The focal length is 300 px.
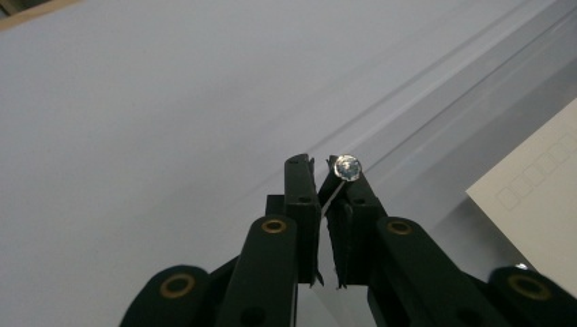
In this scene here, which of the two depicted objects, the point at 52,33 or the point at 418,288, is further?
the point at 52,33

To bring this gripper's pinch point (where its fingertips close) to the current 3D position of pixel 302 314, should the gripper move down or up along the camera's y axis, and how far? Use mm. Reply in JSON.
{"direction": "down", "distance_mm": 58}

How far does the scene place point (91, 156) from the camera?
17.6 centimetres

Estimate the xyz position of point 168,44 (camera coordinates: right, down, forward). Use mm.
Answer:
(-89, -88, 217)

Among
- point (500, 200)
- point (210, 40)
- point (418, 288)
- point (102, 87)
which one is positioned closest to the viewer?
point (418, 288)

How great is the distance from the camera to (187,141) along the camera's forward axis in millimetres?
180

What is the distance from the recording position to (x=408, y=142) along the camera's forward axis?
7.09 inches

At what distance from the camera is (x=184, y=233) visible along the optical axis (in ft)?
0.511

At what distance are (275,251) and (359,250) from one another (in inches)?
1.02

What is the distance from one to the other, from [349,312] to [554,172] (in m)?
0.147

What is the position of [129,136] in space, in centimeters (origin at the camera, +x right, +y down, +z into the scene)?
(-9.8, -1.7, 18.2)

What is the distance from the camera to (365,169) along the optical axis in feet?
0.564

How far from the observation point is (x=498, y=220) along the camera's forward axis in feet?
0.516

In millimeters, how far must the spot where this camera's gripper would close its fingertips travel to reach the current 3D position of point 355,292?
59

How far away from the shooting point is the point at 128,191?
0.545ft

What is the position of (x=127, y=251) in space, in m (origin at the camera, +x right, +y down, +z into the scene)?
(-0.083, 0.045, 0.151)

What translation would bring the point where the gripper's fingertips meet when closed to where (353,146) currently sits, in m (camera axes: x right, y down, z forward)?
(0.029, -0.018, 0.065)

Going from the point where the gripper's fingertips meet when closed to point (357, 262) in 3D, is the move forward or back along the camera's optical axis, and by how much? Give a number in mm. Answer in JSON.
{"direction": "back", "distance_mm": 37}

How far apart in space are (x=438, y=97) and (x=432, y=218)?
85 millimetres

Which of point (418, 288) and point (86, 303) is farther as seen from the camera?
point (86, 303)

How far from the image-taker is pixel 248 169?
172mm

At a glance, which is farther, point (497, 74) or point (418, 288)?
point (497, 74)

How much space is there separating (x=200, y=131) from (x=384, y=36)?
152mm

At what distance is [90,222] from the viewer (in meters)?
0.158

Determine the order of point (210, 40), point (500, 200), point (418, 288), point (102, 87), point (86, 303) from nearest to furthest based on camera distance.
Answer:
point (418, 288)
point (86, 303)
point (500, 200)
point (102, 87)
point (210, 40)

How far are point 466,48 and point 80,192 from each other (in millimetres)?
273

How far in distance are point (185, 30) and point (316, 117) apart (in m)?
0.125
